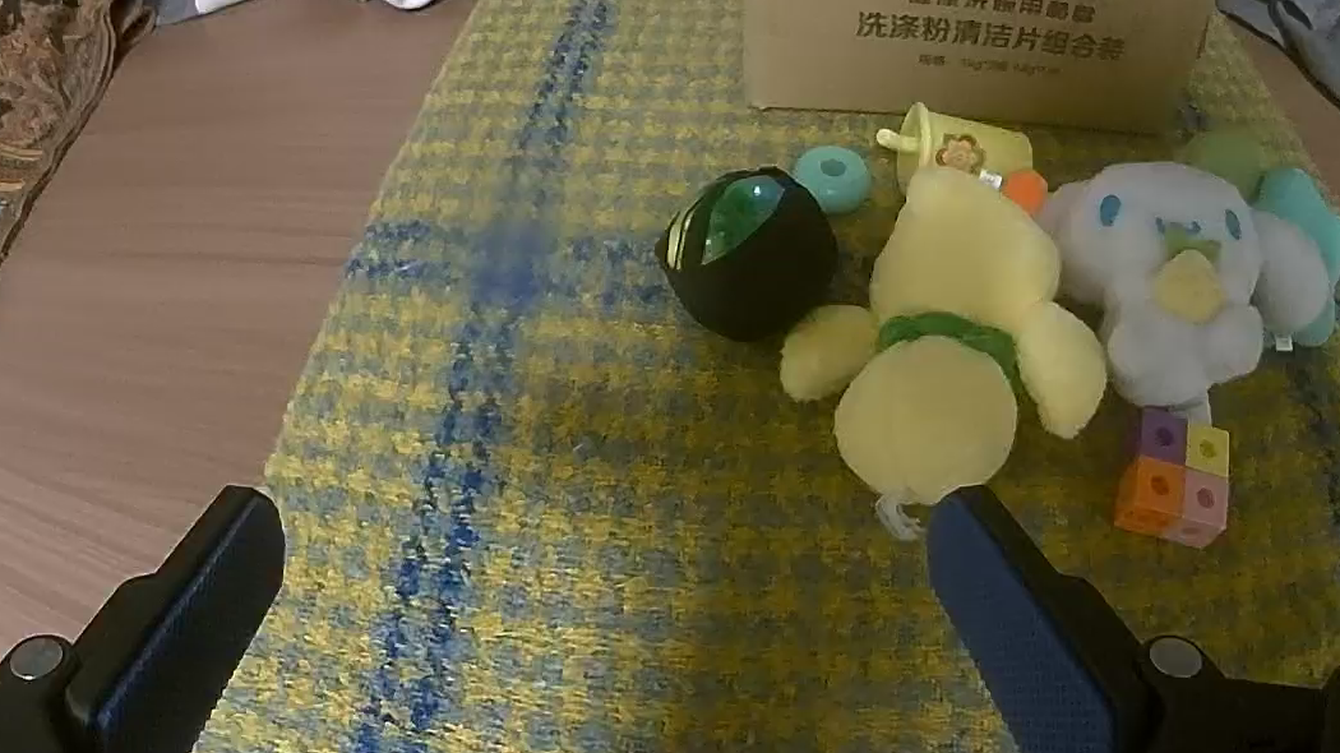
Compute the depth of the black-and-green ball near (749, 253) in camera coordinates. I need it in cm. 25.8cm
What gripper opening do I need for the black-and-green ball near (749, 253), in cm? 5.9cm
